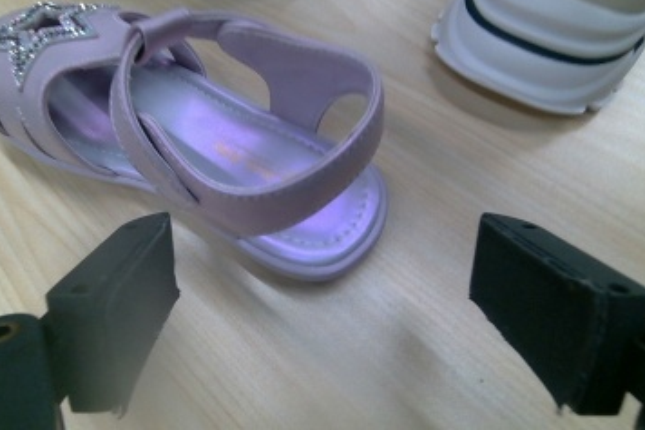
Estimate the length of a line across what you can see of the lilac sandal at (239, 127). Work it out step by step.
Actual size ≈ 15.8 cm
Edge pixels: (5, 17), (387, 197)
Apparent size = √((387 − 5)² + (197 − 17)²) = 422 px
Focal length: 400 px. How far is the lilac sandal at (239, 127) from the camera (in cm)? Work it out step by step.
Distance from the camera = focal length × actual size ÷ apparent size = 400 × 15.8 ÷ 422 = 15.0 cm
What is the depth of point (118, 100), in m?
0.105
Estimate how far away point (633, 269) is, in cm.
13.8
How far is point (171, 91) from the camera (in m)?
0.168
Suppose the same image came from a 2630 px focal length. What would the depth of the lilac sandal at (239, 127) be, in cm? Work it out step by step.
Distance from the camera = focal length × actual size ÷ apparent size = 2630 × 15.8 ÷ 422 = 98.5 cm
